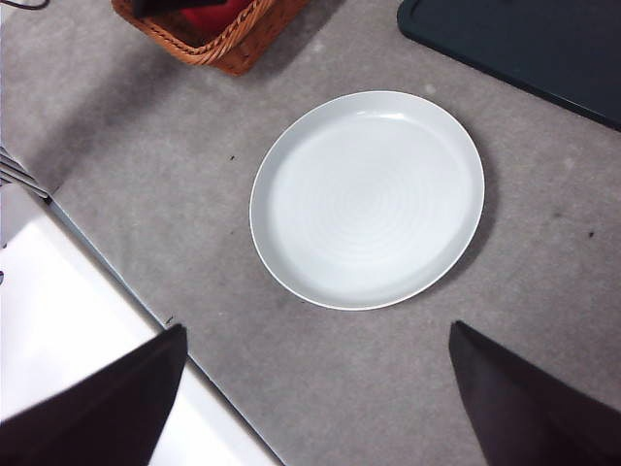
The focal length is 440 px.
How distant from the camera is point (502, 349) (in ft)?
0.337

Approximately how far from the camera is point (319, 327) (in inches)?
13.17

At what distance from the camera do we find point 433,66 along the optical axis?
0.380 m

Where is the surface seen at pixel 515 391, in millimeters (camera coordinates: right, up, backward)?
(39, -32, -88)

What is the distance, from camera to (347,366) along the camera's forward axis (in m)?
0.318

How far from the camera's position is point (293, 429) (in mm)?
315

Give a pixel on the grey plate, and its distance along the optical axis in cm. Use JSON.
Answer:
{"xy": [369, 199], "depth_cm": 35.4}

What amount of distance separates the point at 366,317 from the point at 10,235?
15.98 inches

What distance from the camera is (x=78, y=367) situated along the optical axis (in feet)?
1.283

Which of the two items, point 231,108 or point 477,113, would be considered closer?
point 477,113

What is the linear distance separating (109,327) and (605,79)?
0.453 metres

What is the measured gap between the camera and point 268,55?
447mm

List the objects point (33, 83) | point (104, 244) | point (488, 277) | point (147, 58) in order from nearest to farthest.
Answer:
1. point (488, 277)
2. point (104, 244)
3. point (147, 58)
4. point (33, 83)

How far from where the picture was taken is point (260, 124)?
0.420 meters

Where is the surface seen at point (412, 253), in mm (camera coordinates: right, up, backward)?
(71, -17, -327)

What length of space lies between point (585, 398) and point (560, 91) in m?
0.312

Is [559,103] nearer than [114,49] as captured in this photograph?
Yes

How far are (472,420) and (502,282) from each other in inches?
8.44
